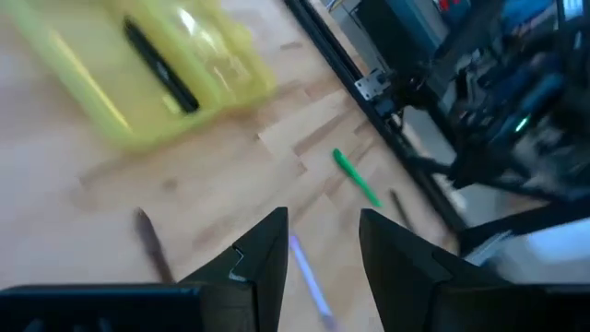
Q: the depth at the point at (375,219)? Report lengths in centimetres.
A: The point at (375,219) sits about 9.3 centimetres away.
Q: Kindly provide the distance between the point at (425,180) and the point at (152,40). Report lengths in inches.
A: ~23.6 inches
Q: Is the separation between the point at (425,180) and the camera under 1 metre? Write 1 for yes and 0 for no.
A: 1
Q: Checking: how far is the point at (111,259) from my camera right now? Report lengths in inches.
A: It's 10.0 inches away.
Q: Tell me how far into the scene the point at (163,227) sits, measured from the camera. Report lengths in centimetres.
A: It's roughly 29.4 centimetres from the lens.
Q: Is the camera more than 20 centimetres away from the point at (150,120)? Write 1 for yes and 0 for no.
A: 1
